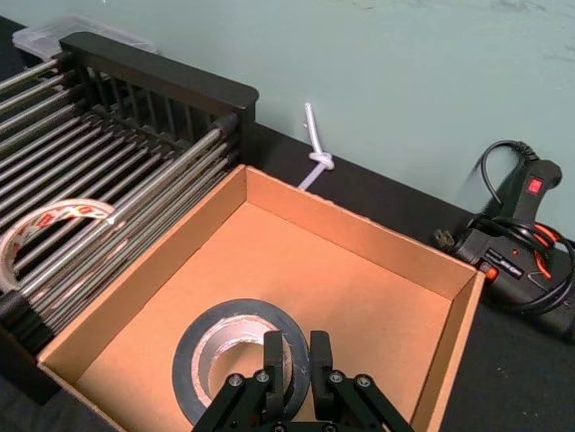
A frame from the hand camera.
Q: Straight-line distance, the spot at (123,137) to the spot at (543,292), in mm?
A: 384 millimetres
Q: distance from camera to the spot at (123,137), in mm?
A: 394 millimetres
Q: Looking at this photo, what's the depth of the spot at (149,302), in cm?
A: 28.0 centimetres
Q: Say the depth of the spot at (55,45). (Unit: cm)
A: 45.2 centimetres
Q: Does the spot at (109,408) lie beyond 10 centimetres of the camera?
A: yes
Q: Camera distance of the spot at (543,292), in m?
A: 0.268 metres
